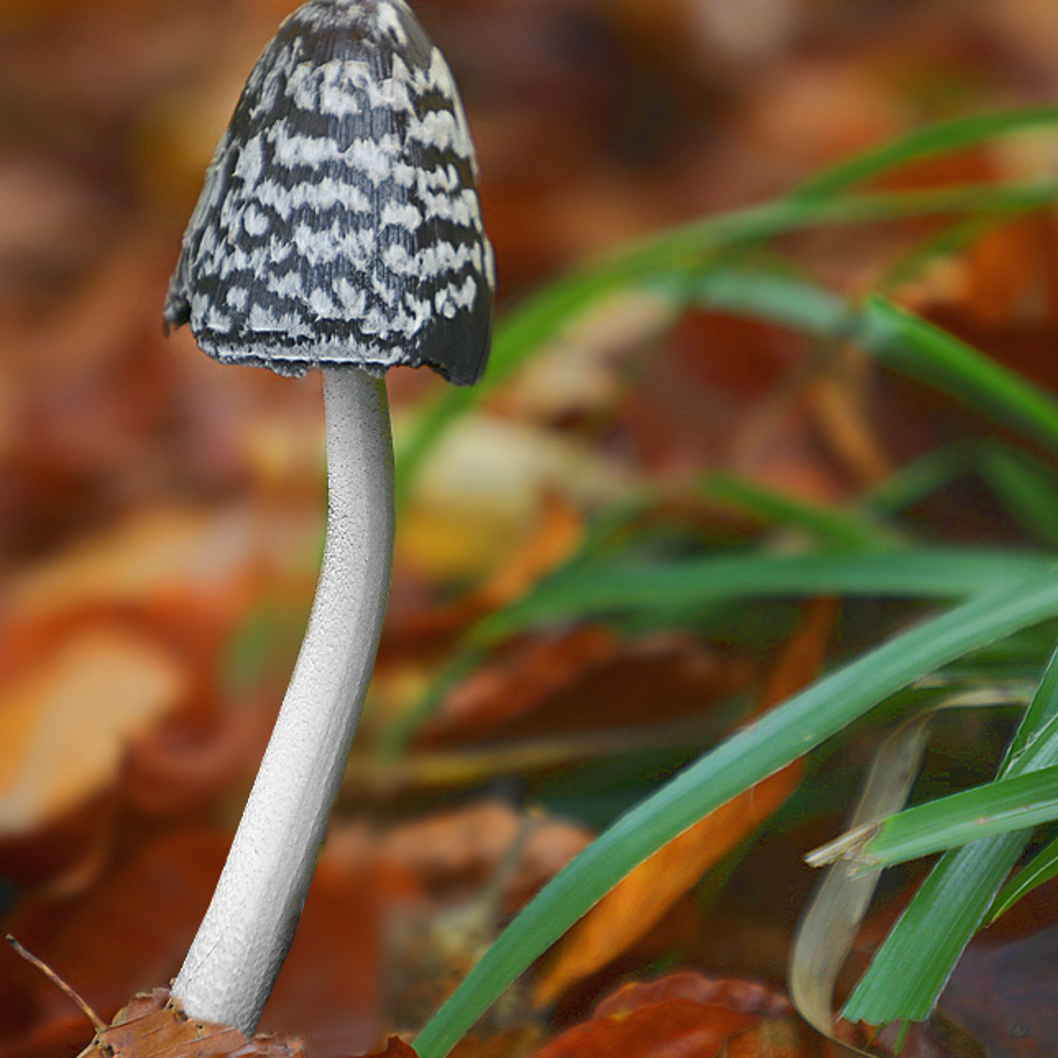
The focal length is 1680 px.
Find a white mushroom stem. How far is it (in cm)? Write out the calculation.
Pixel: (303, 722)
Edge pixels: (225, 1024), (380, 380)
Span in pixels = sqrt((380 - 225)**2 + (1024 - 380)**2) = 662 px
Actual span ~ 9.9 cm
Distance = focal length * actual span / span in pixels = 1680 * 9.9 / 662 = 25.1 cm
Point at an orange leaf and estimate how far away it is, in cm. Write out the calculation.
Pixel: (694, 840)
Edge pixels: (551, 1002), (835, 603)
Span in pixels = sqrt((835 - 551)**2 + (1002 - 603)**2) = 490 px
Actual span ~ 8.1 cm
Distance = focal length * actual span / span in pixels = 1680 * 8.1 / 490 = 27.8 cm
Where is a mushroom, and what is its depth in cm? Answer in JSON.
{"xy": [337, 303], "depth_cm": 22.6}
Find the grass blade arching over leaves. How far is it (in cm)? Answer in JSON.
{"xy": [741, 776], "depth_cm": 25.1}
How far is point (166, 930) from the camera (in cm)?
33.8
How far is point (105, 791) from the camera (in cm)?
37.2
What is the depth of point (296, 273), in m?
0.227
